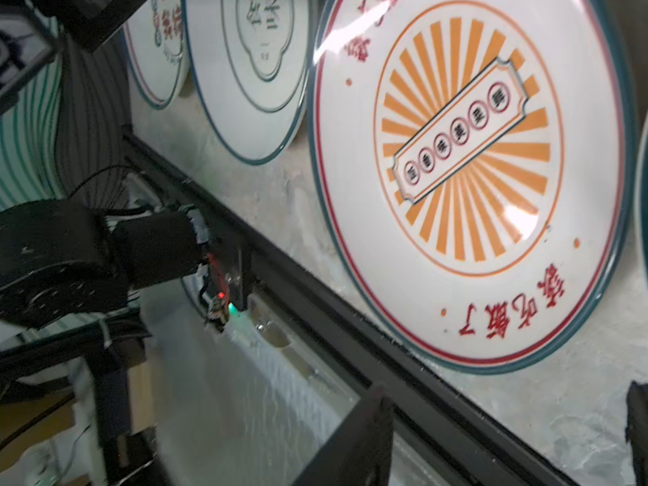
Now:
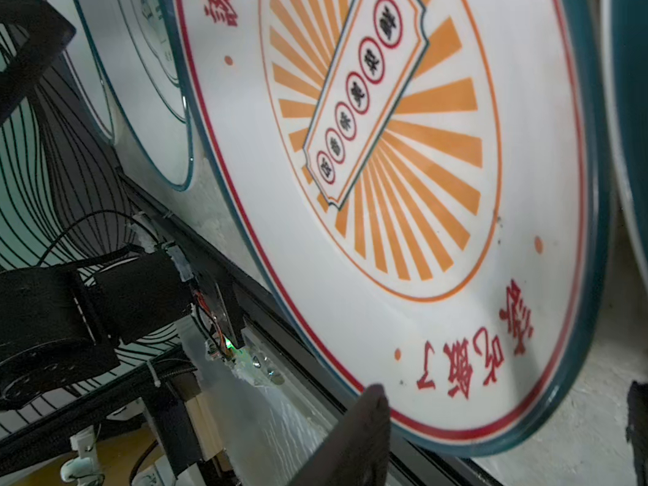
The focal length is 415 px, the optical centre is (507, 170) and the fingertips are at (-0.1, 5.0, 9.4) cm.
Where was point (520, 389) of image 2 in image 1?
[547, 327]
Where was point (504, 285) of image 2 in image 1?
[544, 267]
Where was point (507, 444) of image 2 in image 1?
[533, 360]
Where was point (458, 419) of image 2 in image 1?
[492, 351]
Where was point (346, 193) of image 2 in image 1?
[424, 194]
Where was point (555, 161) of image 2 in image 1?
[598, 194]
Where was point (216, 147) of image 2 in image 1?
[318, 138]
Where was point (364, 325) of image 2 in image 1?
[416, 289]
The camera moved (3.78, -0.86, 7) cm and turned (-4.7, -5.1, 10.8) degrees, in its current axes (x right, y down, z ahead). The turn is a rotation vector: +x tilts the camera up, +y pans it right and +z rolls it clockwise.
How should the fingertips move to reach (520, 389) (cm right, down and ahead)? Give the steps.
Same point in image 1: (547, 327)
Lens distortion: small
Corrected for the turn = (547, 327) rotated by (4.7, 5.1, -10.8) degrees = (608, 278)
Disparity in y = 278 − 389 = -111 px
Pixels from centre = 278 − 170 = 108 px
Depth = (focal length × move down − pixels from centre × move ahead) / disparity = (415 × (-0.86) − 108 × 7) / (-111) = (-356.9 − 756) / (-111) = -1112.9 / (-111) = 10.0 cm
Right of the camera ≈ 0.3 cm
Down from the camera ≈ 5.0 cm
Offset = (right, down, depth) − fingertips = (0.3, 5.0, 10.0) − (-0.1, 5.0, 9.4) = (0.4, 0.0, 0.6) cm
Between the fingers? maybe
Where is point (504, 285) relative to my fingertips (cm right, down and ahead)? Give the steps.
Same point in image 1: (544, 267)
Lens distortion: small
Corrected for the turn = (544, 267) rotated by (4.7, 5.1, -10.8) degrees = (595, 221)
Disparity in x = 595 − 504 = 91 px
Pixels from centre = 595 − 507 = 88 px
Depth = (focal length × move right − pixels from centre × move ahead) / disparity = (415 × 3.78 − 88 × 7) / 91 = (1568.7 − 616) / 91 = 952.7 / 91 = 10.5 cm
Right of the camera ≈ -0.1 cm
Down from the camera ≈ 2.7 cm
Offset = (right, down, depth) − fingertips = (-0.1, 2.7, 10.5) − (-0.1, 5.0, 9.4) = (0.0, -2.3, 1.1) cm
Between the fingers? no
